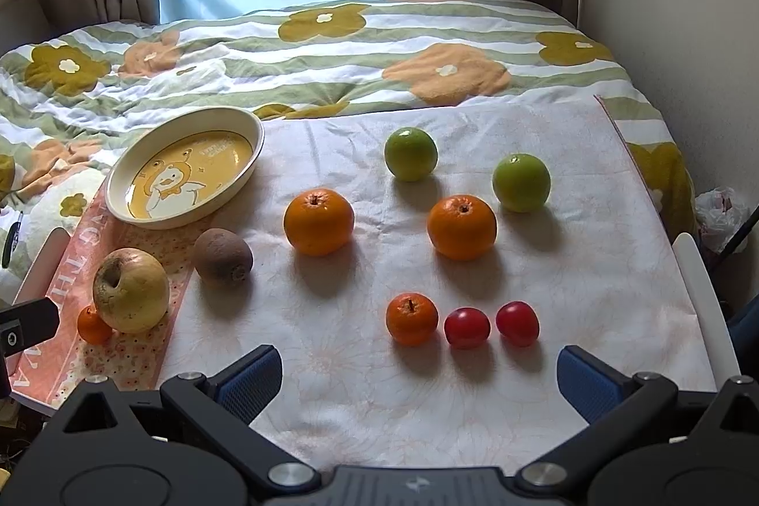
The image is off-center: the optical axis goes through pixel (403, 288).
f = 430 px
If the camera's axes are x right, y down, z forward, what are the coordinates of the kiwi relative to the camera, in centimetres?
Answer:
(-16.0, 1.0, 33.5)
